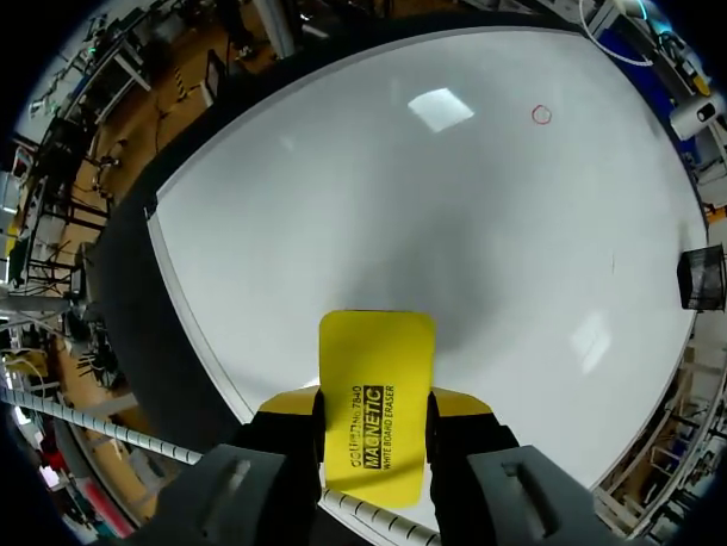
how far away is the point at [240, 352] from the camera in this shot I'd say 16.2 cm.
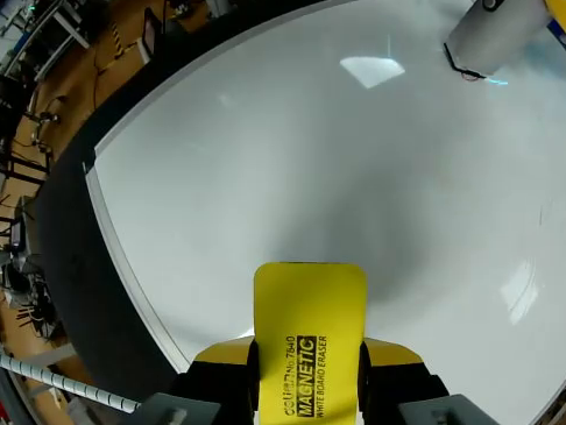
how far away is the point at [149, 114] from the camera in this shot I'd say 19.4 cm.
